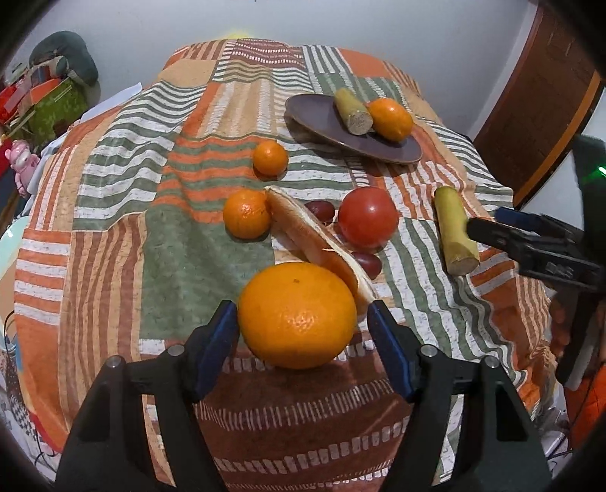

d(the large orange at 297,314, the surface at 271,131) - 217mm
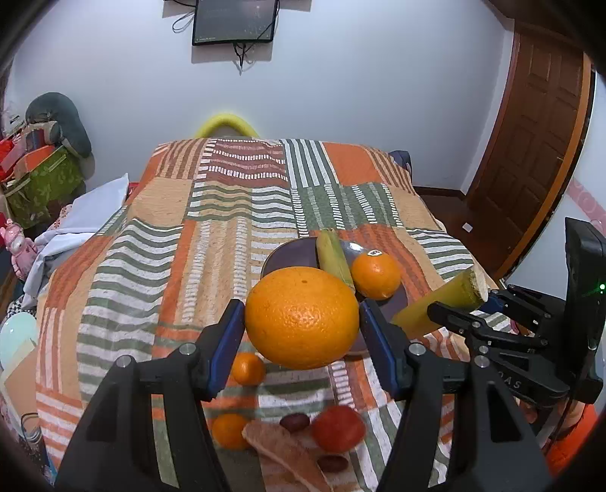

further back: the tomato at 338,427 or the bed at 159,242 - the bed
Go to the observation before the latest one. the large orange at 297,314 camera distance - 100mm
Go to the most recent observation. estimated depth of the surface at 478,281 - 142mm
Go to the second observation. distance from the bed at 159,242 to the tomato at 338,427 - 336mm
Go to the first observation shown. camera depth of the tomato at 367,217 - 163mm
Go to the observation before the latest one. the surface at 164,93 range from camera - 255mm
